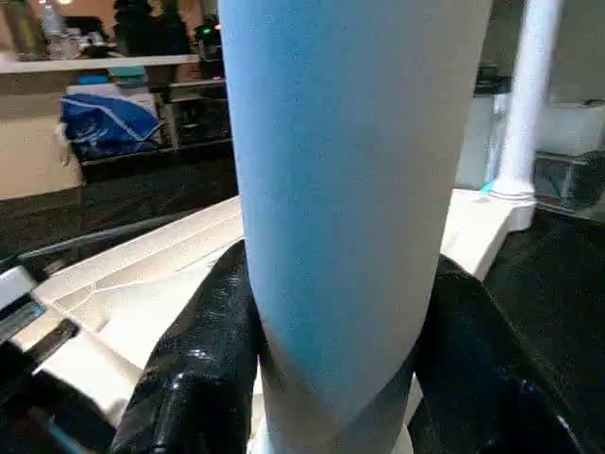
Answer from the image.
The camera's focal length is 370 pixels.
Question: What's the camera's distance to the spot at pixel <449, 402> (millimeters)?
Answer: 77 millimeters

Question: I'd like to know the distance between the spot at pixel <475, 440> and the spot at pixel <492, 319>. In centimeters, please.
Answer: 2.2 centimeters

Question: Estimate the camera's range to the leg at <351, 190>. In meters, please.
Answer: 0.058 meters

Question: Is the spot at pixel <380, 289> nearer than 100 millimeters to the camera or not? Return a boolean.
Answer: True

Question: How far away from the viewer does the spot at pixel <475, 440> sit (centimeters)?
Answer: 6.7 centimeters

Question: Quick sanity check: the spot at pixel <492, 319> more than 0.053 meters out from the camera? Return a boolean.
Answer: True

